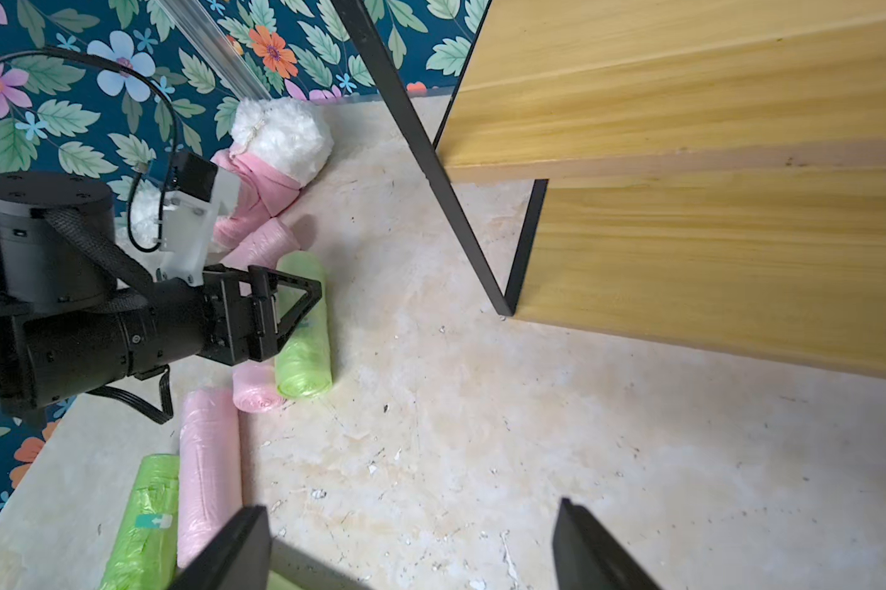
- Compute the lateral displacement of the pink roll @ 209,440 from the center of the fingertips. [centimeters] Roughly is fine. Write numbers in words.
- Left: seventeen centimetres
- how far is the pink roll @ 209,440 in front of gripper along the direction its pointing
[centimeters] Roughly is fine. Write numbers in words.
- Twenty-two centimetres
